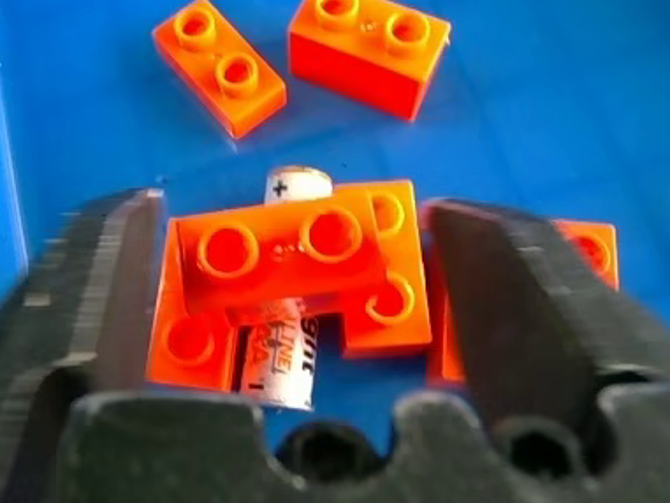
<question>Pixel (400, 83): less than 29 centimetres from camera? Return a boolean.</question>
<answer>True</answer>
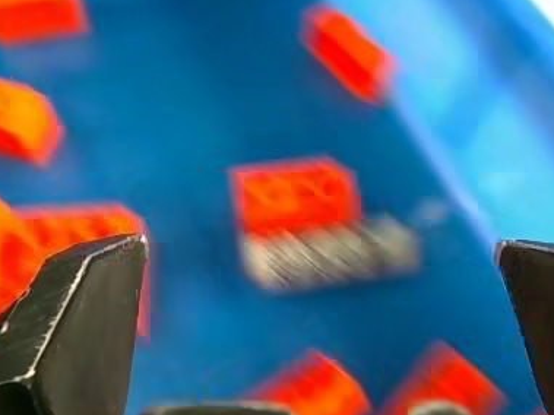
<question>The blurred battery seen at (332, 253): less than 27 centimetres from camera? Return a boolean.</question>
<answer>True</answer>
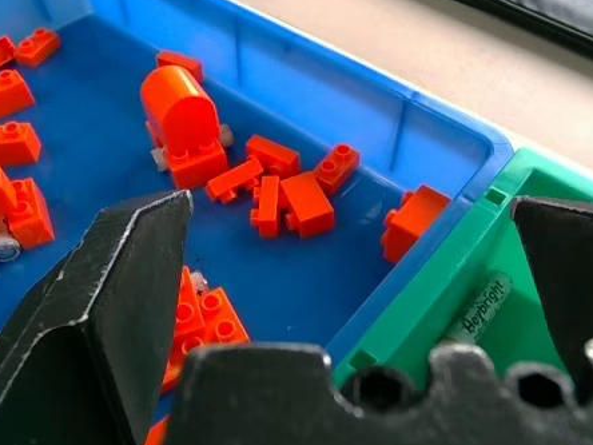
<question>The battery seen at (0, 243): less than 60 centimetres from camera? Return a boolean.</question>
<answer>True</answer>
